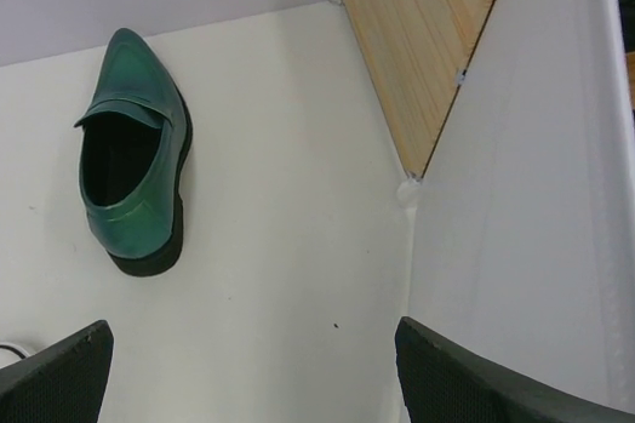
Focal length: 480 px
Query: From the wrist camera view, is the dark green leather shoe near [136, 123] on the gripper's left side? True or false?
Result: True
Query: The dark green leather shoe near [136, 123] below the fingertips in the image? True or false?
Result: False.
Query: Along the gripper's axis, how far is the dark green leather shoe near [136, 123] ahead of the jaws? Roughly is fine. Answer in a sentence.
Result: That'd be 32 centimetres.
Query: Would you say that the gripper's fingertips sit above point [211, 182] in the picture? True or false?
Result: False.
